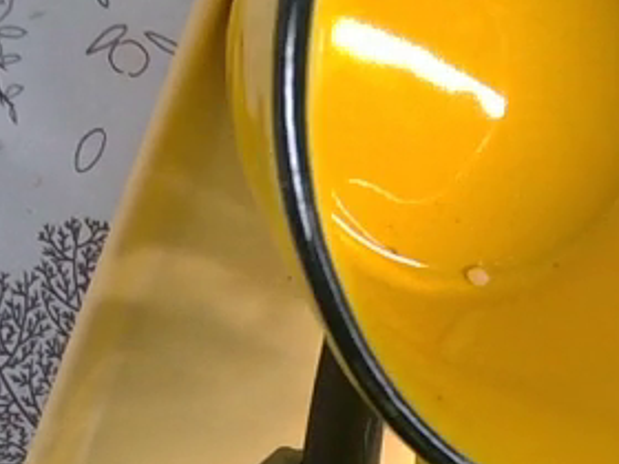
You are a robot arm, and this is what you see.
Operator: Could you check if the spot at (105, 392) is closer to the camera than 3 in? True or false?
Robot: false
Operator: What's the range from the camera to the spot at (564, 109) in inches?
Robot: 6.1 in
Operator: What's the range from the camera to the spot at (54, 9) in inches?
Robot: 5.8 in
